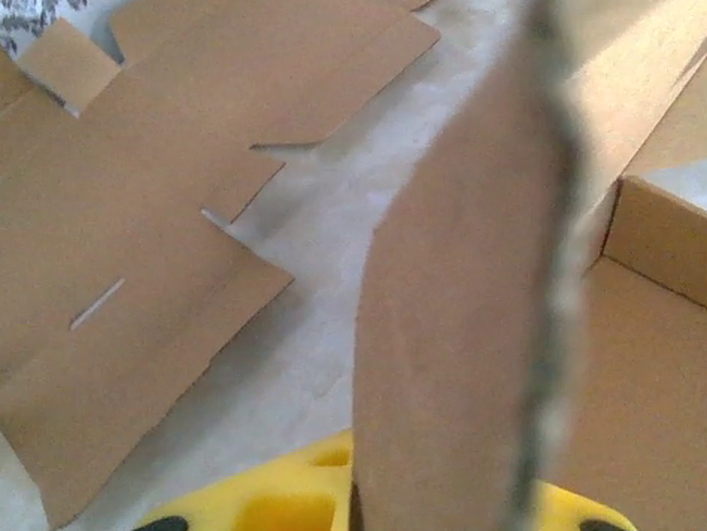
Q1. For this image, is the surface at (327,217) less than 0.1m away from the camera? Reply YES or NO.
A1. NO.

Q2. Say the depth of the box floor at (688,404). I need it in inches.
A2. 9.1in.

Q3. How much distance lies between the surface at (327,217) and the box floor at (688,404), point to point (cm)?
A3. 19.5cm.

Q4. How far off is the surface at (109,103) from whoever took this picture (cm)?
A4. 41.5cm.

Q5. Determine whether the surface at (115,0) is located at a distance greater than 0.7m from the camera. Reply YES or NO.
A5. NO.

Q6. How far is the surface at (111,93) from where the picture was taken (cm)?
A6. 41.9cm.

